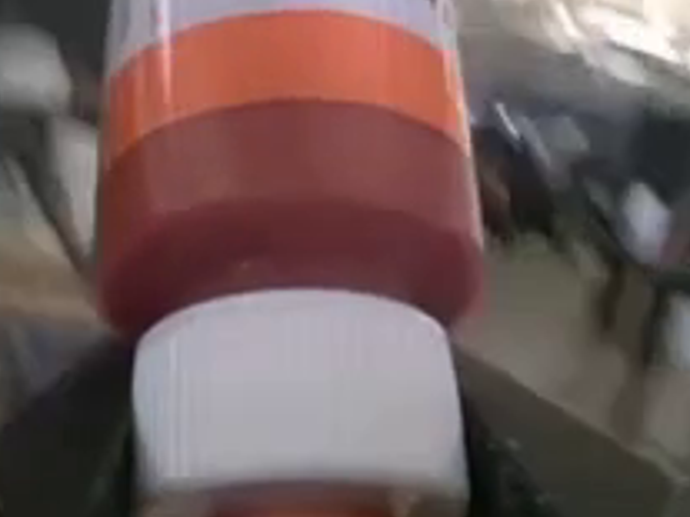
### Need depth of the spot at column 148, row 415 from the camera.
approx. 8.7 cm

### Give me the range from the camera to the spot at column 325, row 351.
approx. 8.6 cm

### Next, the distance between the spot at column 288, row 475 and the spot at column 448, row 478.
approx. 1.2 cm

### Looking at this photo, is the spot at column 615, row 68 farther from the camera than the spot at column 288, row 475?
yes

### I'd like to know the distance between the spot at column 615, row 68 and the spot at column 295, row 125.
approx. 413.5 cm

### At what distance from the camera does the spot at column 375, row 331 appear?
approx. 8.8 cm

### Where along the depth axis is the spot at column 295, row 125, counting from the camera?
approx. 8.9 cm

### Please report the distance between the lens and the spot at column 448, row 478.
approx. 8.5 cm

